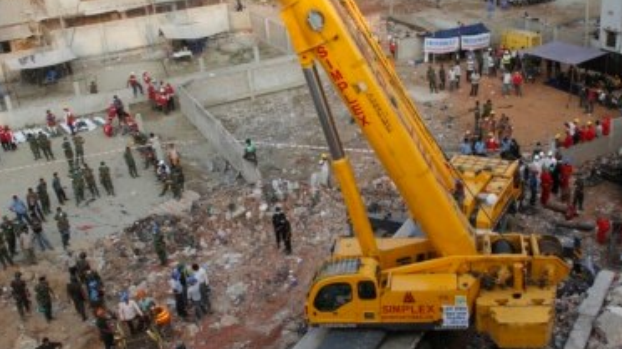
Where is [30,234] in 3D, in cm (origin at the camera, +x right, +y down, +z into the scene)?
(-696, 150, 1892)

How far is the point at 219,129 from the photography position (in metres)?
22.2

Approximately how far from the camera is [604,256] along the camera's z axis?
1500cm

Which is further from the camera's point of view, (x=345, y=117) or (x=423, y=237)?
(x=345, y=117)

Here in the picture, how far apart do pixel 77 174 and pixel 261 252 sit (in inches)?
253

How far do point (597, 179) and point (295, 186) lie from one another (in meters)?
8.26

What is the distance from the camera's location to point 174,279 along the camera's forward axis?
15112mm

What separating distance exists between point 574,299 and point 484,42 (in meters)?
17.7

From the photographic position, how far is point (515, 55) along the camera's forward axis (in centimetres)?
2838

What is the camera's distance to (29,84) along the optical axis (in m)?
31.3

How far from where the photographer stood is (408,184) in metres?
10.8

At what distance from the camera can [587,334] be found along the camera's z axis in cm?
1173

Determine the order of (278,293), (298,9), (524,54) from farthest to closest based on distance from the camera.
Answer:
1. (524,54)
2. (278,293)
3. (298,9)

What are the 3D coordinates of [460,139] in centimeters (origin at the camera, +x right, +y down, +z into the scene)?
(475, -111, 2231)

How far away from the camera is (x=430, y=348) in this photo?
11891 mm

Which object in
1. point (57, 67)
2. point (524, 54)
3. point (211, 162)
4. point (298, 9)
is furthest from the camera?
point (57, 67)

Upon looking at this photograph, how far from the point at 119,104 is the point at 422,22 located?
16.7 meters

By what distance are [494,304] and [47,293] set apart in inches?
377

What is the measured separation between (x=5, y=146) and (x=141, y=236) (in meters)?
8.58

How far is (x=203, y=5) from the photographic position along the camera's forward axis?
37818 millimetres

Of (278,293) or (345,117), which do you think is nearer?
(278,293)

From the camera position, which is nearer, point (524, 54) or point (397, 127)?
point (397, 127)

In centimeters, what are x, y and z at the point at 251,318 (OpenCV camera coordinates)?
(-118, 292, 1487)
